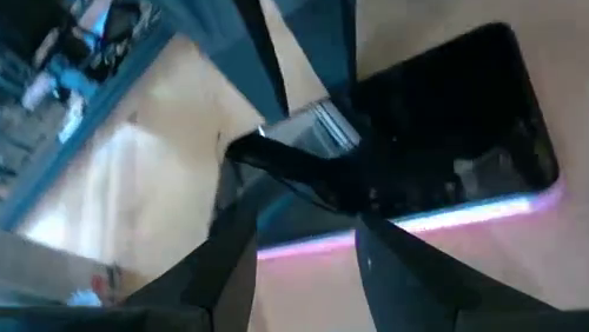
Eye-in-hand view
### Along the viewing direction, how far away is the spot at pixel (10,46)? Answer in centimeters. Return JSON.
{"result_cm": 39.0}

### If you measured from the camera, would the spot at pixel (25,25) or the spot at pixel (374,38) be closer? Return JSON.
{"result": "spot at pixel (374,38)"}

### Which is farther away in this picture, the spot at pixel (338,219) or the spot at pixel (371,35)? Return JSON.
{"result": "spot at pixel (371,35)"}

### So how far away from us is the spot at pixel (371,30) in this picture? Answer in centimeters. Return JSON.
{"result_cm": 14.7}

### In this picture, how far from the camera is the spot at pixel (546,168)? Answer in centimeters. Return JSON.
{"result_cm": 9.1}

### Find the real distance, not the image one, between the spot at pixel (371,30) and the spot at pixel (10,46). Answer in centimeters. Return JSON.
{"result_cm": 42.1}

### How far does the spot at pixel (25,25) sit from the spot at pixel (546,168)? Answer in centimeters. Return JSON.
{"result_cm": 48.8}

